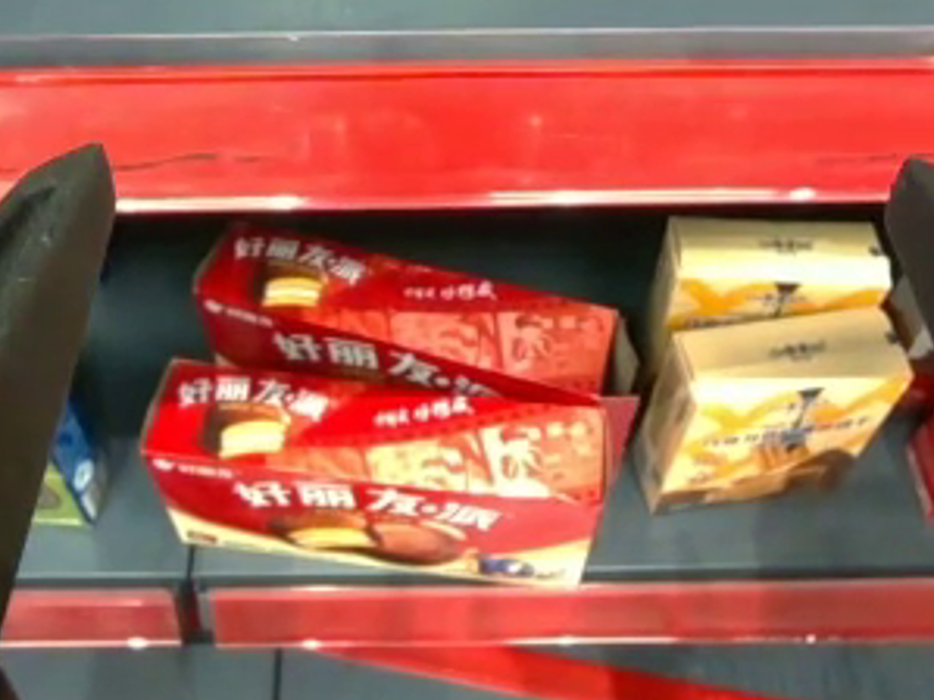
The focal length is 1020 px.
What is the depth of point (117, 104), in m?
0.271
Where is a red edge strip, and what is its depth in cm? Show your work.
Pixel: (691, 123)
Edges: (688, 63), (690, 201)
Apparent span = √((690 - 688)² + (201 - 63)²) = 138 px
Real span ≈ 4.3 cm
Depth = focal length × real span / apparent span = 1020 × 4.3 / 138 = 31.8 cm
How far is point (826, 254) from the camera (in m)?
0.560
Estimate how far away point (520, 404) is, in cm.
52.4
